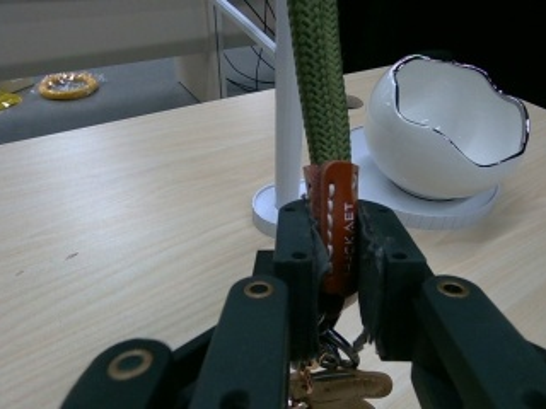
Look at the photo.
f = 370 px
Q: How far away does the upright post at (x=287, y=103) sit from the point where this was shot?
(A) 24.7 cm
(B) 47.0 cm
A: A
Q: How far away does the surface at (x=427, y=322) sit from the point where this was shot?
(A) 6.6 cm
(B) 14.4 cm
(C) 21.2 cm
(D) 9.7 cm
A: A
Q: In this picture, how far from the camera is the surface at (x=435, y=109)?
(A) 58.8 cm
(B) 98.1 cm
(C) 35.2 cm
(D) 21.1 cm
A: C
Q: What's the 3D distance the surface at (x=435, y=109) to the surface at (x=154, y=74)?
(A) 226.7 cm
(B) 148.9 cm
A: A
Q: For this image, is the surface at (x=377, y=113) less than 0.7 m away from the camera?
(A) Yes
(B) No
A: A
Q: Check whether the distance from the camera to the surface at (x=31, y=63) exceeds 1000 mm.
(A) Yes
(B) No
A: A
